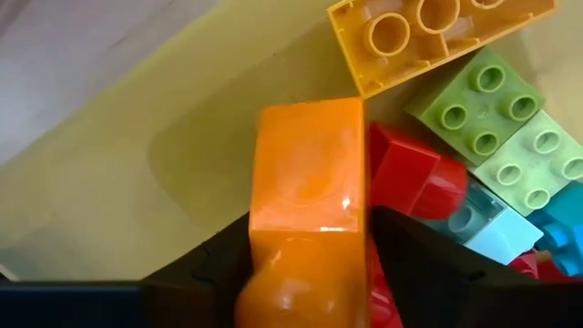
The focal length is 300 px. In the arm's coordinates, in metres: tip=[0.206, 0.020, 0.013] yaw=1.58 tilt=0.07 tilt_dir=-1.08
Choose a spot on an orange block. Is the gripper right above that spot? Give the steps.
Orange block: at (308, 210)
Going straight down, the gripper lands at: (321, 218)
Offset right in the picture ≈ -0.005 m
Offset up in the picture ≈ 0.020 m
Picture right, in the arm's axes = (cos(yaw), sin(yaw)) = (cos(1.58), sin(1.58)) = (-0.009, 1.000)
Picture up, in the arm's axes = (-sin(yaw), cos(yaw)) = (-1.000, -0.009)
Move = offset right · picture right + offset up · picture up = -0.005 · (-0.009, 1.000) + 0.020 · (-1.000, -0.009) = (-0.020, -0.005) m
Target = tip + move = (0.206, 0.020) + (-0.020, -0.005) = (0.186, 0.015) m
Distance to move = √((-0.020)² + (-0.005)²) = 0.021 m
Lined up (within 0.02 m)? 0.021 ≥ 0.02, so no
